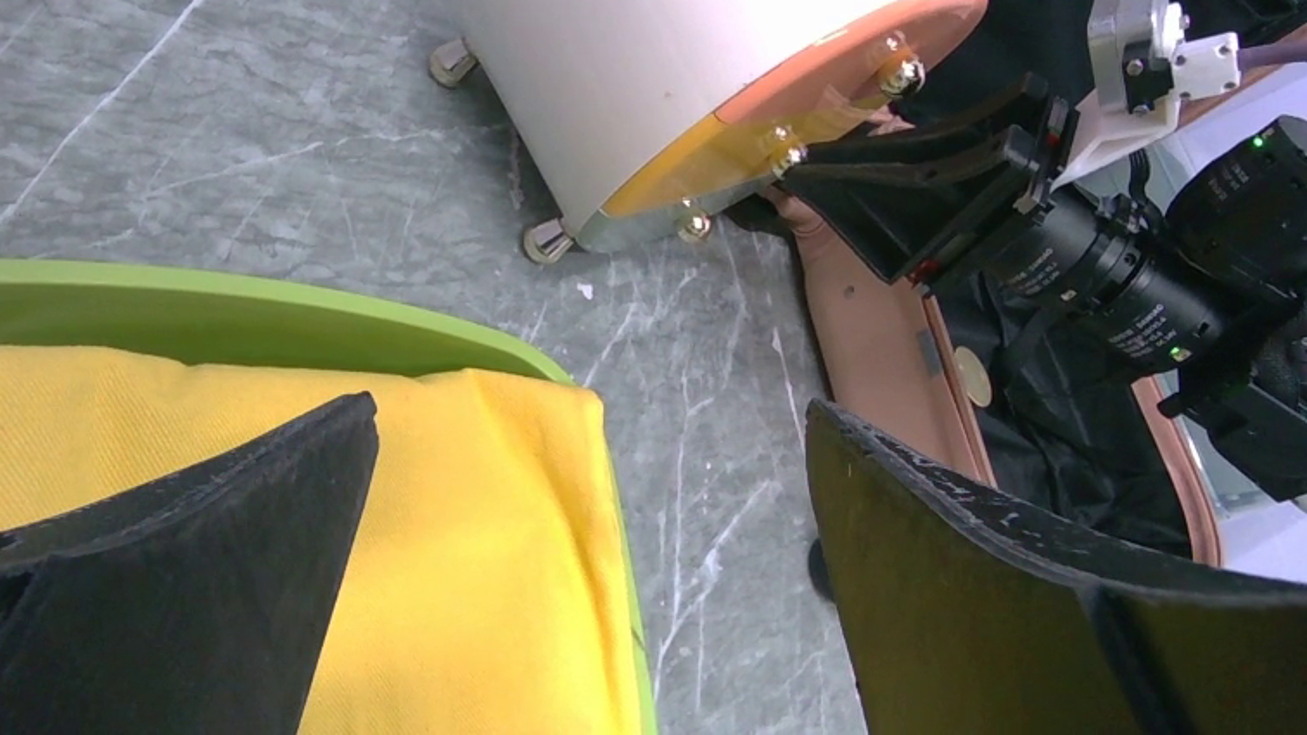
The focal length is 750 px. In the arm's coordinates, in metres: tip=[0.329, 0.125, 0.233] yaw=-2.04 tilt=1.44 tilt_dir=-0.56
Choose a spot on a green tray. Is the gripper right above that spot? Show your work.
Green tray: pixel (184, 315)
Spot straight below the gripper: (293, 583)
Gap right in the picture ~ -0.071 m
Gap up in the picture ~ 0.066 m
Picture right, in the arm's axes = (cos(yaw), sin(yaw)) = (cos(-2.04), sin(-2.04)) = (-0.452, -0.892)
Picture up, in the arm's axes = (-sin(yaw), cos(yaw)) = (0.892, -0.452)
Move = gap right * picture right + gap up * picture up = -0.071 * (-0.452, -0.892) + 0.066 * (0.892, -0.452) = (0.091, 0.034) m
Target = tip + move = (0.329, 0.125) + (0.091, 0.034) = (0.420, 0.159) m
Length of the move = sqrt(0.091**2 + 0.034**2) = 0.097 m
Lined up (within 0.02 m)? 0.097 >= 0.02, so no
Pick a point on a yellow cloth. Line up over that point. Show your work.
Yellow cloth: pixel (479, 630)
Spot straight below the gripper: (293, 583)
Gap right in the picture ~ 0.048 m
Gap up in the picture ~ -0.022 m
Picture right, in the arm's axes = (cos(yaw), sin(yaw)) = (cos(-2.04), sin(-2.04)) = (-0.452, -0.892)
Picture up, in the arm's axes = (-sin(yaw), cos(yaw)) = (0.892, -0.452)
Move = gap right * picture right + gap up * picture up = 0.048 * (-0.452, -0.892) + (-0.022) * (0.892, -0.452) = (-0.041, -0.033) m
Target = tip + move = (0.329, 0.125) + (-0.041, -0.033) = (0.288, 0.092) m
Length of the move = sqrt((-0.041)**2 + (-0.033)**2) = 0.053 m
Lined up already (within 0.02 m)? 0.053 >= 0.02, so no
